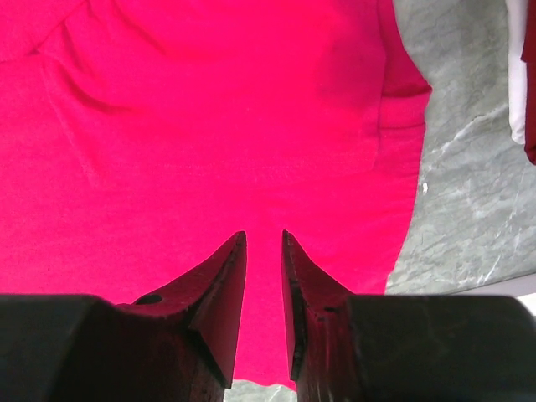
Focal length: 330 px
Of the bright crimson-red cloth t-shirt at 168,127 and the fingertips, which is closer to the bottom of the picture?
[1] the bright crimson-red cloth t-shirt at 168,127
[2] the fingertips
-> 2
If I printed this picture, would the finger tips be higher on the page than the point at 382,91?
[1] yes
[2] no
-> 2
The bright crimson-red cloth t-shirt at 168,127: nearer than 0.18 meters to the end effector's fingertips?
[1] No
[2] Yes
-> 2
